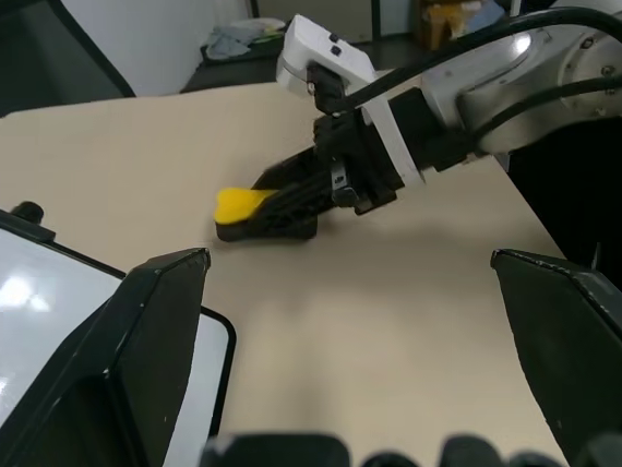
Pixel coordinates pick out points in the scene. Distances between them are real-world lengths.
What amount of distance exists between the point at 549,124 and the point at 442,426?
16.2cm

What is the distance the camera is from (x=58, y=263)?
0.216m

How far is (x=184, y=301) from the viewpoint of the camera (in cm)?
8.7

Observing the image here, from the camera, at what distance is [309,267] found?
0.287 m

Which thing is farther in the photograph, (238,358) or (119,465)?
(238,358)

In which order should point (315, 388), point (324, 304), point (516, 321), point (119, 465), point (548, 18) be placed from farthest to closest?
point (324, 304)
point (315, 388)
point (548, 18)
point (516, 321)
point (119, 465)

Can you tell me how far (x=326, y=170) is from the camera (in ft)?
0.820

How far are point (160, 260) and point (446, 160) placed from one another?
194 millimetres

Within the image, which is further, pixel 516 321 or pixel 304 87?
pixel 304 87

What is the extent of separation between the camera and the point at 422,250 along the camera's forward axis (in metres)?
0.284

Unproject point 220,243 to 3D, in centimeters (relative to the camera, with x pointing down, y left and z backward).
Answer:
(0.7, 6.6, -31.8)

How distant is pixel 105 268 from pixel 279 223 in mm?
107

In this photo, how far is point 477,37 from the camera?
187mm

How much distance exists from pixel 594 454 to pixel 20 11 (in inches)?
42.28

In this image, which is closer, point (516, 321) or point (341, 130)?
point (516, 321)

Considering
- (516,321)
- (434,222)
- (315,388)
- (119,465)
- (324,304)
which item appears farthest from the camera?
(434,222)

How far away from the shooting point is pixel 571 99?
210 mm

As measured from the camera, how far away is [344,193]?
23.4cm

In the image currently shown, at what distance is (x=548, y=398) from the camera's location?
0.080 m

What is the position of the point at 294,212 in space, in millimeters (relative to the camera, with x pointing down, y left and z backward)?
(-14, 11, -277)

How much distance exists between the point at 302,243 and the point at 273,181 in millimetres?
48

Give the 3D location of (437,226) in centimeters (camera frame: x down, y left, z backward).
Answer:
(-0.5, -8.8, -29.9)

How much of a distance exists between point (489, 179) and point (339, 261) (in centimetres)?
14.1
